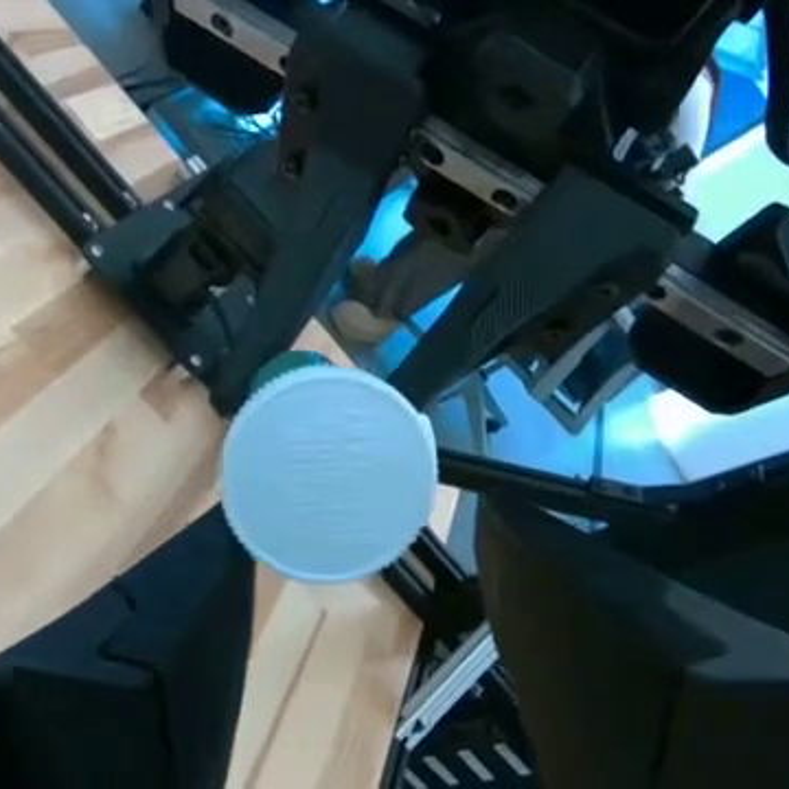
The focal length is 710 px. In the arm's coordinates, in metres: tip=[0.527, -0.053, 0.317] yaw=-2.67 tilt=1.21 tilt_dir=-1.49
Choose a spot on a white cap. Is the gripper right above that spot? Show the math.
White cap: pixel (329, 474)
Going straight down, the gripper lands: left of the image
Gap right in the image ~ -0.023 m, after correcting for the viewing angle (in raw pixels, the point is right of the landing spot)
Gap up in the image ~ -0.008 m
Image right, in the arm's axes = (cos(yaw), sin(yaw)) = (cos(-2.67), sin(-2.67)) = (-0.891, -0.454)
Image up, in the arm's axes = (-sin(yaw), cos(yaw)) = (0.454, -0.891)
Move = gap right * image right + gap up * image up = -0.023 * (-0.891, -0.454) + (-0.008) * (0.454, -0.891) = (0.017, 0.018) m
New position = tip + move = (0.527, -0.053) + (0.017, 0.018) = (0.544, -0.035) m
Length of the move = sqrt(0.017**2 + 0.018**2) = 0.025 m
Lined up (within 0.02 m)? 0.025 >= 0.02, so no
